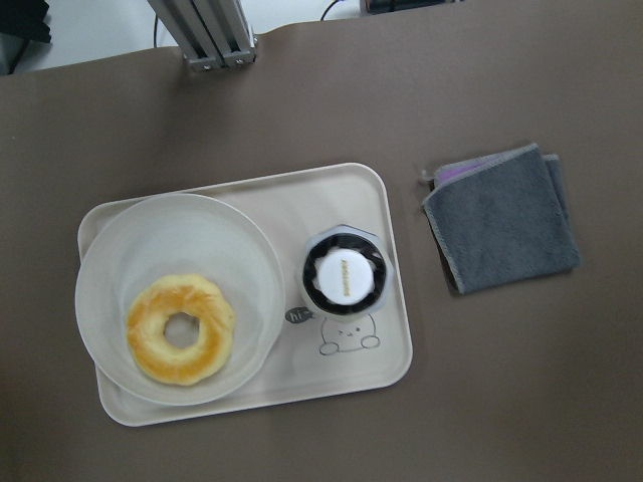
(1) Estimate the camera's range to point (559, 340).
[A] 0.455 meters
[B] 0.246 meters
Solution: A
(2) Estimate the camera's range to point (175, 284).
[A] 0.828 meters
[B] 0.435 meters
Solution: B
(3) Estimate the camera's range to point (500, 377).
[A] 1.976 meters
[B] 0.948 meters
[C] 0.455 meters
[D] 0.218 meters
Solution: C
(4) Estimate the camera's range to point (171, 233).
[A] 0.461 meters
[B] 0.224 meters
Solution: A
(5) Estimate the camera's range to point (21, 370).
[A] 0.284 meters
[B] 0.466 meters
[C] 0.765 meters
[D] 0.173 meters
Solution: B
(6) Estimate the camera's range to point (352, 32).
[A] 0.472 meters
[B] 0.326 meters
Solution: A
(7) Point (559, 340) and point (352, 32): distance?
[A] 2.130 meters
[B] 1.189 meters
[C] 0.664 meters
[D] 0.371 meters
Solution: D
